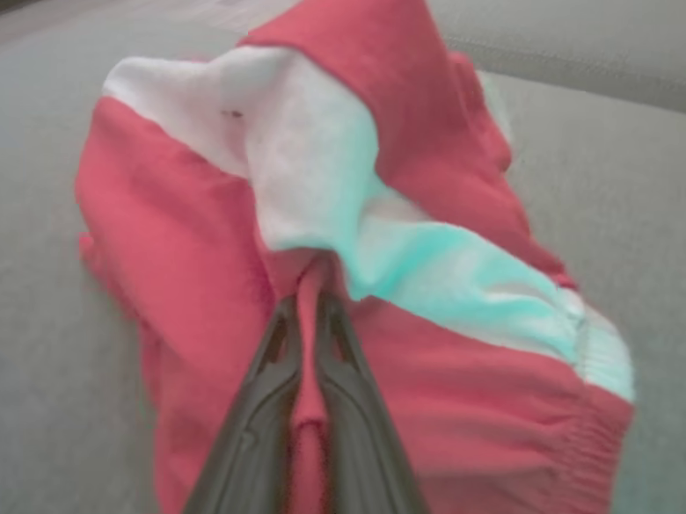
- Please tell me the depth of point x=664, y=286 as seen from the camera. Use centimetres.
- approximately 17.8 centimetres
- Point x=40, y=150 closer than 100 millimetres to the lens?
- no
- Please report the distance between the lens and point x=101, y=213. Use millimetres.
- approximately 120 millimetres
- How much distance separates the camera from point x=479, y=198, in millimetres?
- approximately 116 millimetres
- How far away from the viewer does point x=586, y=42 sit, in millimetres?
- approximately 476 millimetres
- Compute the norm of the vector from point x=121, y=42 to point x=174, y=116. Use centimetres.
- approximately 35.9 centimetres
